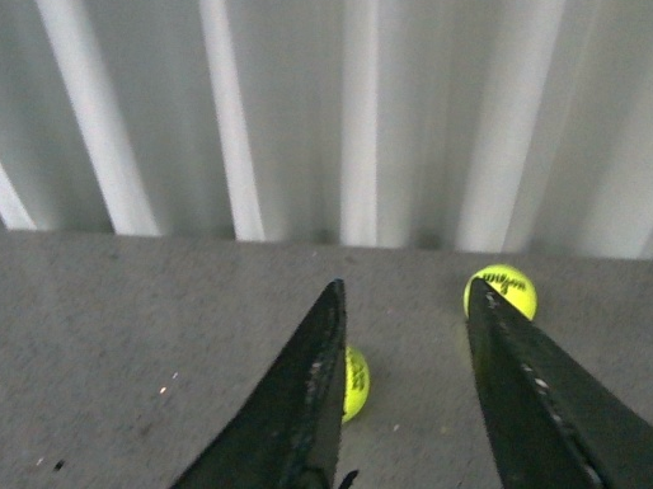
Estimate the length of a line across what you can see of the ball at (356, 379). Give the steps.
Actual size ≈ 5.2 cm
Endpoints: (355, 416), (358, 350)
Size in pixels = √((358 - 355)² + (416 - 350)²) = 66 px
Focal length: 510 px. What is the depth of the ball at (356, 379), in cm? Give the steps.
Depth = focal length × actual size / size in pixels = 510 × 5.2 / 66 = 40.2 cm
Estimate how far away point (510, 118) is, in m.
0.525
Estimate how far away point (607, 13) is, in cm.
47.7
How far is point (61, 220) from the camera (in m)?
0.646
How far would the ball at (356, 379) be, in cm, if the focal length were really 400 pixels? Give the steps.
Depth = focal length × actual size / size in pixels = 400 × 5.2 / 66 = 31.5 cm
